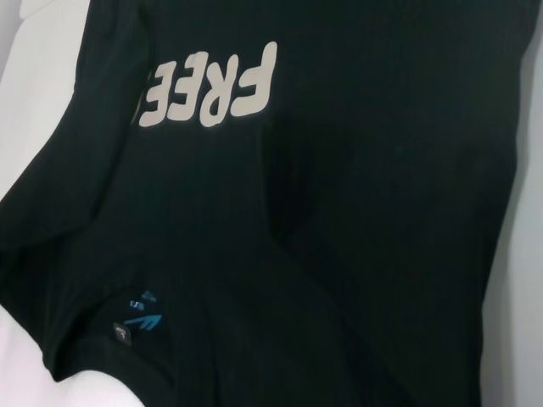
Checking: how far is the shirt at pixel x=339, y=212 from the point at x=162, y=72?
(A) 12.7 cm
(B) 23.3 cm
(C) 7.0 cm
(B) 23.3 cm
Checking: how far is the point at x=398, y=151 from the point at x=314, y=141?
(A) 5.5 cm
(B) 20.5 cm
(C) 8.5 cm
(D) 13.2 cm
(A) 5.5 cm
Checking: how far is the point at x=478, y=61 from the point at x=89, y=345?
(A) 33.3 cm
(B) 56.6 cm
(A) 33.3 cm
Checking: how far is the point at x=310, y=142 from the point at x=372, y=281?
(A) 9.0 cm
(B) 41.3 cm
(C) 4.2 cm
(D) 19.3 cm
(A) 9.0 cm
